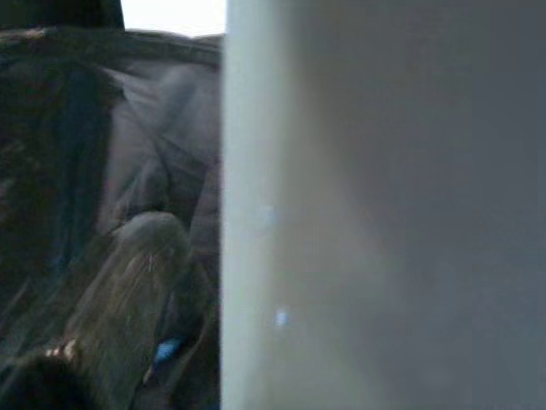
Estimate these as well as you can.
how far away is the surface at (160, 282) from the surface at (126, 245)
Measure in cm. about 1.0 centimetres
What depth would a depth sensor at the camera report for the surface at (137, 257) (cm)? about 7.4 centimetres
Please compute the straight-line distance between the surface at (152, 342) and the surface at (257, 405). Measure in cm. about 2.4 centimetres
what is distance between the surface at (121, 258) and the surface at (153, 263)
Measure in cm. about 0.7 centimetres
